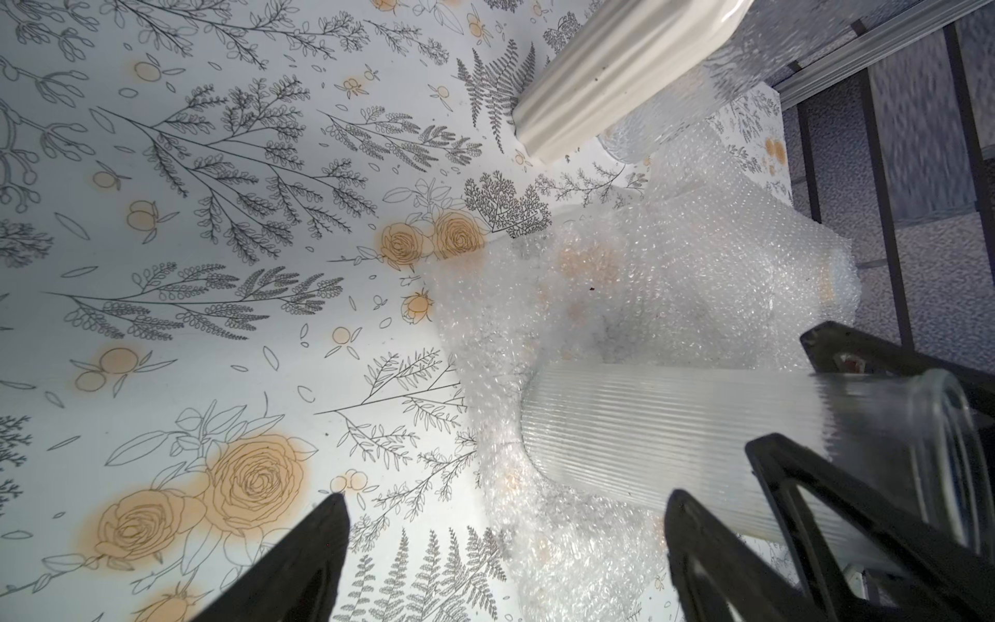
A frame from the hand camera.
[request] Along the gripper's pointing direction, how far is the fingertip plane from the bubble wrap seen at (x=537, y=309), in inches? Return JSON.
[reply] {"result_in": 7.3}
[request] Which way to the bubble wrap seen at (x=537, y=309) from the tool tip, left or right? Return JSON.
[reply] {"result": "right"}
